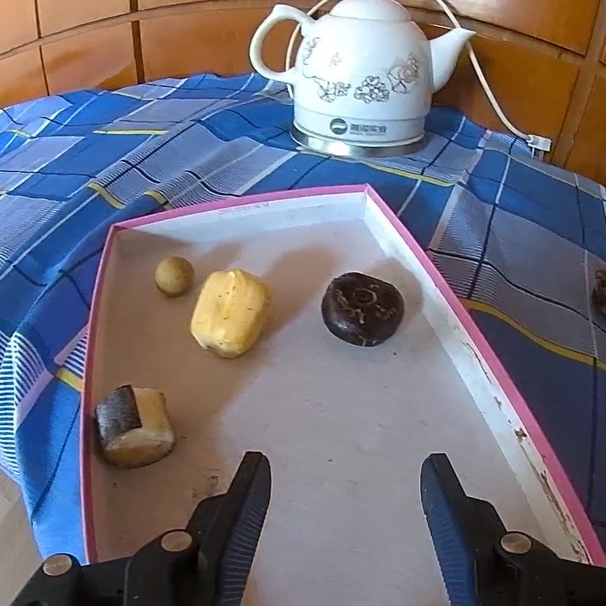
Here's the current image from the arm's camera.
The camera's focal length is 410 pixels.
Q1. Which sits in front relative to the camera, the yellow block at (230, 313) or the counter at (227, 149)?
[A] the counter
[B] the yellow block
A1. [B] the yellow block

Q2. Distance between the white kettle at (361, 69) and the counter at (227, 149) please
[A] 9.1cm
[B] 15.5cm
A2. [B] 15.5cm

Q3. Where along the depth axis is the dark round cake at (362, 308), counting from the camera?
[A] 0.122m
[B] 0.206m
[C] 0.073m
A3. [B] 0.206m

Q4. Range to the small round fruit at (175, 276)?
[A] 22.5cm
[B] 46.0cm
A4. [A] 22.5cm

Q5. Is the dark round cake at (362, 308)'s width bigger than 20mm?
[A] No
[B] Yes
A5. [B] Yes

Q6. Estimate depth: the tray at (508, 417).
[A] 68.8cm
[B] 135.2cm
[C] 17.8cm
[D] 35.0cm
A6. [C] 17.8cm

